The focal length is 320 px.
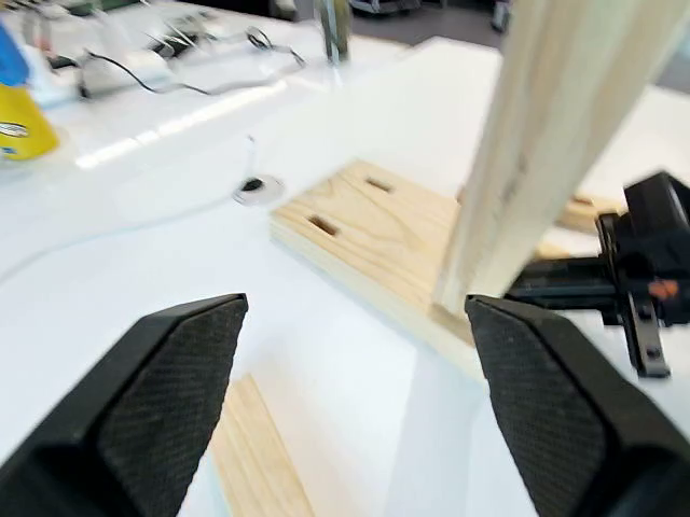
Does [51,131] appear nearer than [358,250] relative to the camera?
No

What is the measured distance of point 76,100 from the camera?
522 millimetres

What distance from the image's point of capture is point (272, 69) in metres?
0.65

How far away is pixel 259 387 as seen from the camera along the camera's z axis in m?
0.21

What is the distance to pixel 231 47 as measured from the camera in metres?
0.73

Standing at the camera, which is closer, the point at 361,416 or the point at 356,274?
the point at 361,416

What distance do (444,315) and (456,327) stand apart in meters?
0.01

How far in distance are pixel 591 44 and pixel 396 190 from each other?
238 mm

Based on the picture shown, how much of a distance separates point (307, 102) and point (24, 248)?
1.425ft

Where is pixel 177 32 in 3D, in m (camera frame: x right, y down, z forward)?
(-0.417, -0.597, 0.778)

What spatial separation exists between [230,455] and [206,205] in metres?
0.26

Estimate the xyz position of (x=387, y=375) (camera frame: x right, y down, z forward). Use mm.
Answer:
(24, 62, 216)

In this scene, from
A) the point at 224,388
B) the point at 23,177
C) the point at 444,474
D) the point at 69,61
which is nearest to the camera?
the point at 224,388

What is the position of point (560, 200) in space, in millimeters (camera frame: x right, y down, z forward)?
(82, -32, 130)

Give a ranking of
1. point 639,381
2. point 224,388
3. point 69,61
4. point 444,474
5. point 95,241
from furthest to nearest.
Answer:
point 69,61 → point 95,241 → point 639,381 → point 444,474 → point 224,388

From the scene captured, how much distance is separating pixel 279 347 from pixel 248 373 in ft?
0.09

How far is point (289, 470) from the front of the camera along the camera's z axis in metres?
0.16

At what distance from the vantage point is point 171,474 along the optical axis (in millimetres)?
64

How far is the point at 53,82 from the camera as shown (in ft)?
1.75

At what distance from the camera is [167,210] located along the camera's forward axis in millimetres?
333

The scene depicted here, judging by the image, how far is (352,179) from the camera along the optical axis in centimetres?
34.4

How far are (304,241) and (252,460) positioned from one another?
16.9 cm

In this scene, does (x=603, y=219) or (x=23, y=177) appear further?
(x=23, y=177)
